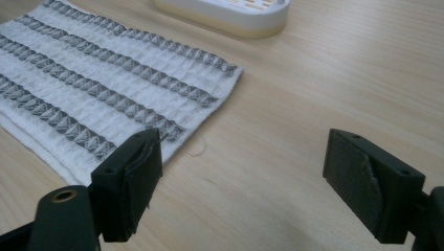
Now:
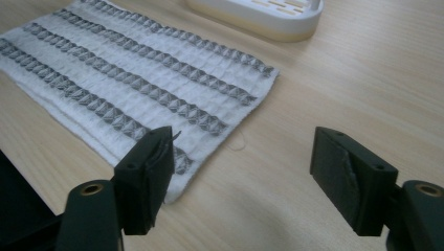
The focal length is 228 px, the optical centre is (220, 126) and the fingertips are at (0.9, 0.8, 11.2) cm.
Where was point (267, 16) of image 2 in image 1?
[234, 12]
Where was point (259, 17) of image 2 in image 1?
[224, 14]
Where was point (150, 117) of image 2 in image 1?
[105, 125]
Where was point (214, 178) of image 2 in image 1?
[169, 186]
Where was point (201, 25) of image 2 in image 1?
[167, 25]
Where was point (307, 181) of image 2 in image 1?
[268, 186]
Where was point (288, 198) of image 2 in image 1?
[247, 205]
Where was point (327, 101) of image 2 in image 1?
[294, 100]
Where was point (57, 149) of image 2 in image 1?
[5, 163]
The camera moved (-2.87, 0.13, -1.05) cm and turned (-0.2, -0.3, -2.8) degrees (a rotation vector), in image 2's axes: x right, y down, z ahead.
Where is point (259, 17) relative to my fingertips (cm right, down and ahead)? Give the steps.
In image 1: (224, 14)
Lens distortion: small
With the camera's turn undone = (224, 14) rotated by (0.2, 0.3, 2.8) degrees = (231, 13)
Shift in x = 231 - 259 = -28 px
Pixels from centre = 231 - 220 = 11 px
Depth = (focal length * move right - pixels from centre * move ahead) / shift = (228 * (-2.87) - 11 * (-1.05)) / (-28) = (-654.36 - (-11.55)) / (-28) = -642.81 / (-28) = 23.0 cm
Right of the camera: about 3.9 cm
Down from the camera: about -11.1 cm
From the fingertips = (right, down, depth) - fingertips = (3.9, -11.1, 23.0) - (0.9, 0.8, 11.2) = (3.0, -11.9, 11.8) cm
Between the fingers? no
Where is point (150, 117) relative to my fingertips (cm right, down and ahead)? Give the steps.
In image 1: (105, 125)
Lens distortion: small
With the camera's turn undone = (105, 125) rotated by (0.2, 0.3, 2.8) degrees = (107, 119)
Shift in x = 107 - 150 = -43 px
Pixels from centre = 107 - 220 = -113 px
Depth = (focal length * move right - pixels from centre * move ahead) / shift = (228 * (-2.87) - (-113) * (-1.05)) / (-43) = (-654.36 - 118.65) / (-43) = -773.01 / (-43) = 18.0 cm
Right of the camera = (x - centre x) * depth / focal length = (150 - 220) * 18.0 / 228 = -5.5 cm
Down from the camera = (y - centre y) * depth / focal length = (117 - 126) * 18.0 / 228 = -0.7 cm
From the fingertips = (right, down, depth) - fingertips = (-5.5, -0.7, 18.0) - (0.9, 0.8, 11.2) = (-6.4, -1.5, 6.8) cm
Between the fingers? no
